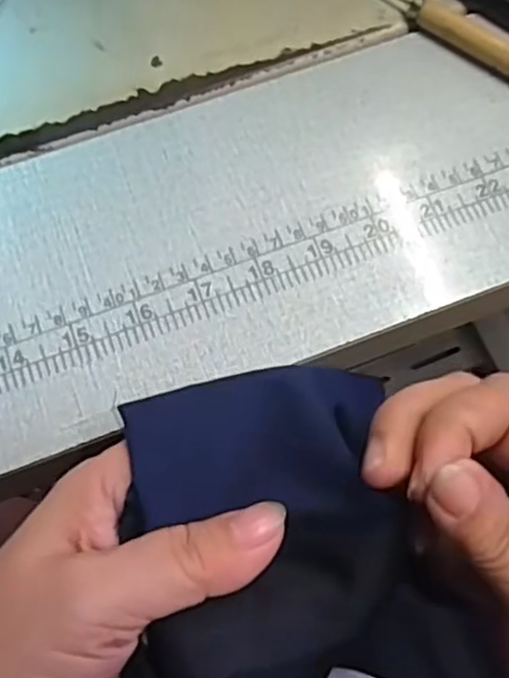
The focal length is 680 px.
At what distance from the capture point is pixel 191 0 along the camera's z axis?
317mm

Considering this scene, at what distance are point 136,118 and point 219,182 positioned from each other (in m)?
0.05

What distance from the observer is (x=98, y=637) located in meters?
0.17

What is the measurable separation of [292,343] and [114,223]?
8.9 cm

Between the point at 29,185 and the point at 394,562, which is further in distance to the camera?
the point at 29,185

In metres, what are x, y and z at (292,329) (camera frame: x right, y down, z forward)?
(0.015, -0.004, 0.266)

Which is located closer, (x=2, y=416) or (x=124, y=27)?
(x=2, y=416)

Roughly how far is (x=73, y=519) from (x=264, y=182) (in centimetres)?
16.1

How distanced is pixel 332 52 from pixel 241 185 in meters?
0.08

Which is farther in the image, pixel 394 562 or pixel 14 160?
pixel 14 160

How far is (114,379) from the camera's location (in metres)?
0.26

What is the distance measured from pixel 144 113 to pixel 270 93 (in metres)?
0.06

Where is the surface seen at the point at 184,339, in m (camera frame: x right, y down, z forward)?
(-0.027, 0.000, 0.267)

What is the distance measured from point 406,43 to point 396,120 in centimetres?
4.3

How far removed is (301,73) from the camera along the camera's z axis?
30.6cm

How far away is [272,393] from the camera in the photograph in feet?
0.71

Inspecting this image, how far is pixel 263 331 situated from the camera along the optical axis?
267 millimetres

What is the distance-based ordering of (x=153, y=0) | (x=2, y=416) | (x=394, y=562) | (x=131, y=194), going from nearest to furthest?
(x=394, y=562)
(x=2, y=416)
(x=131, y=194)
(x=153, y=0)

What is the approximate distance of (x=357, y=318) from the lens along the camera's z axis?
0.27 meters

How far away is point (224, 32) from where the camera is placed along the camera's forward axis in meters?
0.31

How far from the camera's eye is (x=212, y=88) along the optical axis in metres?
0.30

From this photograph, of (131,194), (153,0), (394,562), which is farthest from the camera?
(153,0)

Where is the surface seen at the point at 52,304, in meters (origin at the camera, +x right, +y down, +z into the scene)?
(-0.079, -0.013, 0.274)
